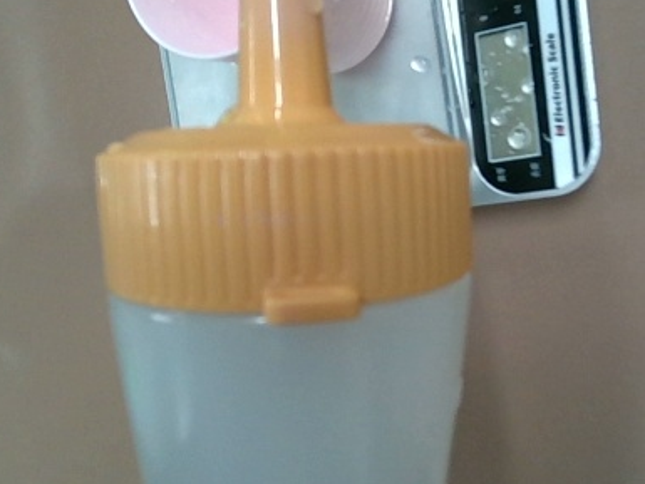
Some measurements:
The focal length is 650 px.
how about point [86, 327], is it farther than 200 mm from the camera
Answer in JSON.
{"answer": true}
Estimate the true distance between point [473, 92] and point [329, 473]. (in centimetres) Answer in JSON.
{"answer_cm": 22.0}
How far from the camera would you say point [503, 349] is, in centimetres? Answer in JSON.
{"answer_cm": 29.5}
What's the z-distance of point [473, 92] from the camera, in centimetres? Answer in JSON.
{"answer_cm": 27.0}
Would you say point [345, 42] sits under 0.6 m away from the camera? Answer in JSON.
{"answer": true}
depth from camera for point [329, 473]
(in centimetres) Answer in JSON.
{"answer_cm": 8.0}
